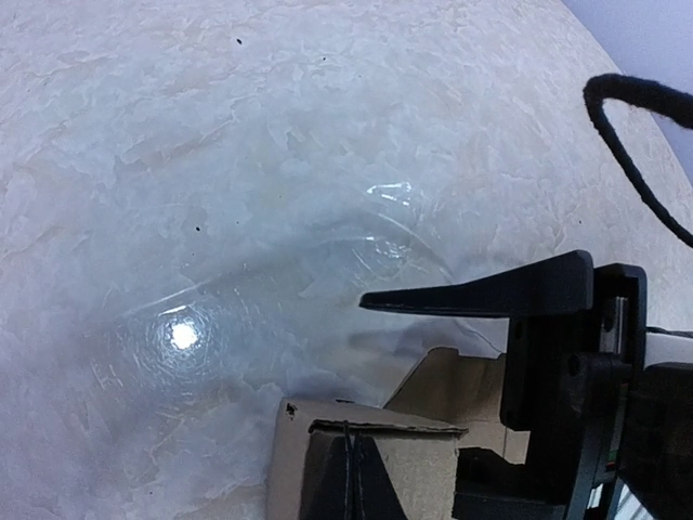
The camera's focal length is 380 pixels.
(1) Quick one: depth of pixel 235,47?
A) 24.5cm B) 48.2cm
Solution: A) 24.5cm
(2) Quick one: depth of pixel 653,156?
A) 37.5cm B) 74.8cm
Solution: A) 37.5cm
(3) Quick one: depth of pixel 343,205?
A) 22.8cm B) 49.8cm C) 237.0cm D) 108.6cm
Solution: A) 22.8cm
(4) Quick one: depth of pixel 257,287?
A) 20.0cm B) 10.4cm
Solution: A) 20.0cm
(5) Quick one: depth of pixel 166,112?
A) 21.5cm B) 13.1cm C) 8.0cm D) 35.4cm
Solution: A) 21.5cm
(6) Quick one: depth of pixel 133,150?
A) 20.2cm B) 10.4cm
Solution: A) 20.2cm
